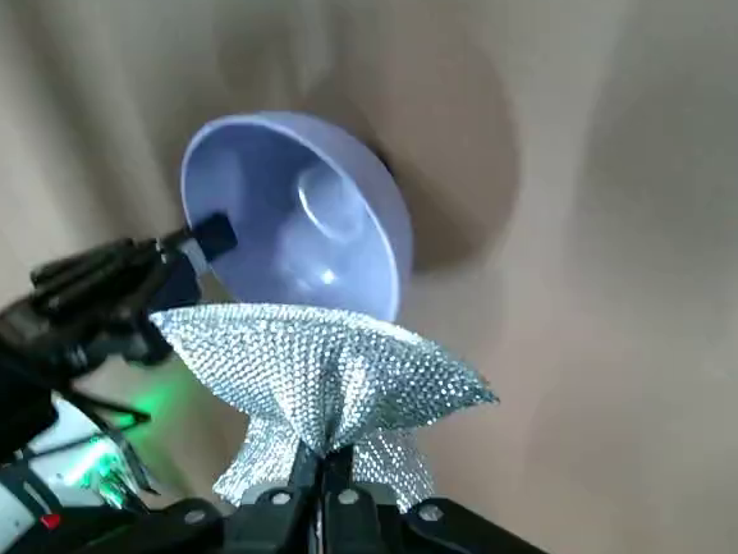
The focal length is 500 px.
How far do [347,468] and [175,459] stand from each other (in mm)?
709

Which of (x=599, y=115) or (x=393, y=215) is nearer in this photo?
(x=599, y=115)

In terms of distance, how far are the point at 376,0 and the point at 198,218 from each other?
0.142 metres

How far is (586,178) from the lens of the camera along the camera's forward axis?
0.216m

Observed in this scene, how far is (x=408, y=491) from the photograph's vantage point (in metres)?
0.136

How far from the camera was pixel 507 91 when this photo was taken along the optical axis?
211 millimetres

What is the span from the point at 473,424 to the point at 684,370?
0.142 metres

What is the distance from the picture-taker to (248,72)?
269mm

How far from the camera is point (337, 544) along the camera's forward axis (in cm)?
8.5

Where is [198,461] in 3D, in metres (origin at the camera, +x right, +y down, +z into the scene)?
(-0.237, 0.256, 0.677)

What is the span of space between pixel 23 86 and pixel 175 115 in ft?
0.539

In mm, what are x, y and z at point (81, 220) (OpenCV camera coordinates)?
(-269, -53, 454)

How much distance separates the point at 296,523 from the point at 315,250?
0.713ft

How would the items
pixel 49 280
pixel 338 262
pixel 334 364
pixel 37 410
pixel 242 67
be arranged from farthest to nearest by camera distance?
pixel 338 262 → pixel 242 67 → pixel 49 280 → pixel 37 410 → pixel 334 364

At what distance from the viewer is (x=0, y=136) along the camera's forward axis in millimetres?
440

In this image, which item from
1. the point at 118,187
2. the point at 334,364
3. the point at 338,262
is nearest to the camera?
the point at 334,364

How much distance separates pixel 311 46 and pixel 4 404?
21.1 cm

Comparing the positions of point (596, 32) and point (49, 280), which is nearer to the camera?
point (596, 32)

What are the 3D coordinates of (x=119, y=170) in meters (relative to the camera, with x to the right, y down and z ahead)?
(-0.194, -0.083, 0.379)

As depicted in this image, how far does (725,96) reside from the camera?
0.177 m

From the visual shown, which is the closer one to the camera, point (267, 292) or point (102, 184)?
point (267, 292)

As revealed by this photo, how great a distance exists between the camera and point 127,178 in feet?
1.250

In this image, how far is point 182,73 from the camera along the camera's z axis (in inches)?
11.56
